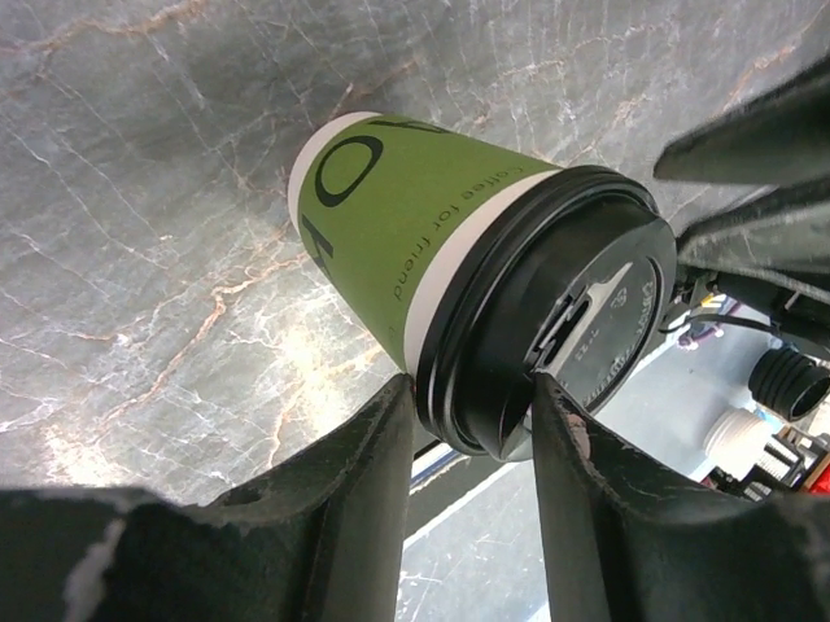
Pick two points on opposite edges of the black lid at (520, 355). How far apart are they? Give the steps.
Actual span ≈ 8.5 cm
Opposite edges: (458, 449), (636, 183)
Span in the image = √((636 − 458)² + (449 − 183)²) = 320 px
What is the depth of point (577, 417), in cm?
10.8
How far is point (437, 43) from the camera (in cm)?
21.4
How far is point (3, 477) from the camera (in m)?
0.186
